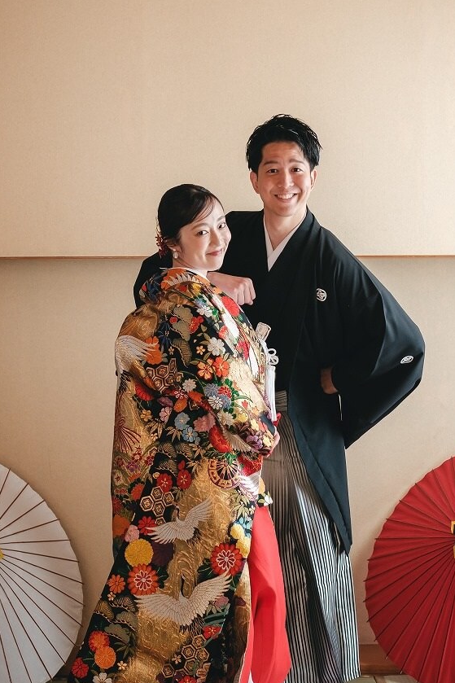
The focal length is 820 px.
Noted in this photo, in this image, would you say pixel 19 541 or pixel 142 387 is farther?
pixel 19 541

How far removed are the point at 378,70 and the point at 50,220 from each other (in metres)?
1.40

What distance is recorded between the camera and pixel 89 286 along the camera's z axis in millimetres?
3364

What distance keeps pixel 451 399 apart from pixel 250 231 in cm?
114

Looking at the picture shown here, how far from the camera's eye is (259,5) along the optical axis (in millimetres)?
3151

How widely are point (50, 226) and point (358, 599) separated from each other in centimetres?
196

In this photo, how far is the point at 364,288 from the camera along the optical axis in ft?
9.47

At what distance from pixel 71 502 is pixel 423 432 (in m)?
1.48

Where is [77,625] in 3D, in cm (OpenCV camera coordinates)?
(-57, 108, 312)

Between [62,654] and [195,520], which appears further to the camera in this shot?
[62,654]

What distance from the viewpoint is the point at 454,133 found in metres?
3.17

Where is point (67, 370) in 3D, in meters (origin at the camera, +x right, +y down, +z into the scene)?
(-0.66, 0.12, 3.36)

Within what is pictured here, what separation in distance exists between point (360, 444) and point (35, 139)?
1.79 meters

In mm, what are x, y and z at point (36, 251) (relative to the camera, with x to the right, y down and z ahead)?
(-743, -348, 3185)

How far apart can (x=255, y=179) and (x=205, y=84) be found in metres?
0.47

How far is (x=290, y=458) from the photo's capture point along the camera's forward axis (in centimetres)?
293

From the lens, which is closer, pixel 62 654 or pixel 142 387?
pixel 142 387

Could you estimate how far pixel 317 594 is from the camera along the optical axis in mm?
2874

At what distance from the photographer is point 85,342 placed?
3361mm

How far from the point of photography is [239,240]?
9.94 ft

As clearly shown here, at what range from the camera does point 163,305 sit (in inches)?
100
